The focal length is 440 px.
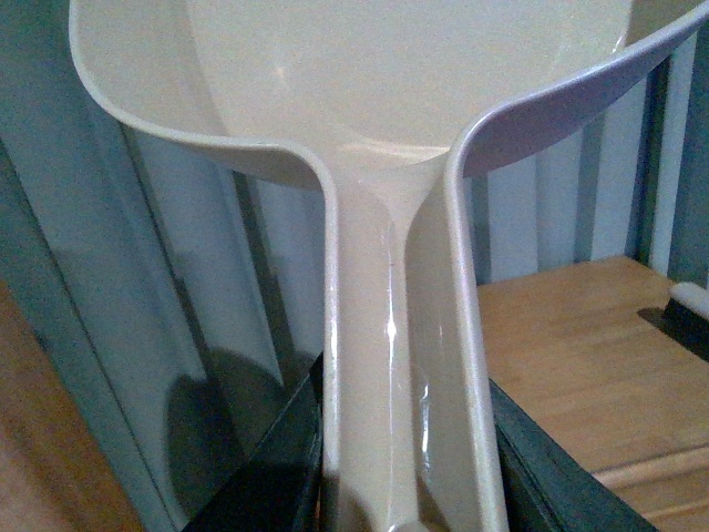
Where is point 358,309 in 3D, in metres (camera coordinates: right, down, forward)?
(0.001, 0.007, 0.087)

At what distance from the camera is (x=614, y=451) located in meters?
0.45

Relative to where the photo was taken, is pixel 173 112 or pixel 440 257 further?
pixel 173 112

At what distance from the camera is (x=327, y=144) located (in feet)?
0.60

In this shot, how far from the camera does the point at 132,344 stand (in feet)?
2.26

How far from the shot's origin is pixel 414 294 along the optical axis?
0.10 m

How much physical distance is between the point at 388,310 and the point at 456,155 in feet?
0.12

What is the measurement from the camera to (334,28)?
0.19 m

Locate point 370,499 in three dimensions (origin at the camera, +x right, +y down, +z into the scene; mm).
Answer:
(3, 40, 76)

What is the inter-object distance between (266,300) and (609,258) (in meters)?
0.62

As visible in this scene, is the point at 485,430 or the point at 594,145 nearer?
the point at 485,430

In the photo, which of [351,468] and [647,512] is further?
[647,512]

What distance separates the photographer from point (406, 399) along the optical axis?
8.9 centimetres

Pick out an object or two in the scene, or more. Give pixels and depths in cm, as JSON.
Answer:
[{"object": "pale cream plastic dustpan", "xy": [377, 90], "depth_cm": 18.2}]

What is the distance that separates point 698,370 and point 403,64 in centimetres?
54.9

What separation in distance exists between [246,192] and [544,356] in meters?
0.48

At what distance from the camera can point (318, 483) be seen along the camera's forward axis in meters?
0.07

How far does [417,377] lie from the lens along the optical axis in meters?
0.09
